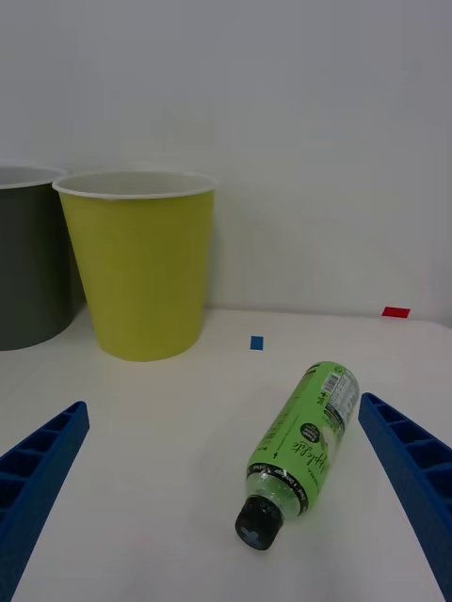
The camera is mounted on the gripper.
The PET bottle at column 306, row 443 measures 0.061 meters across.
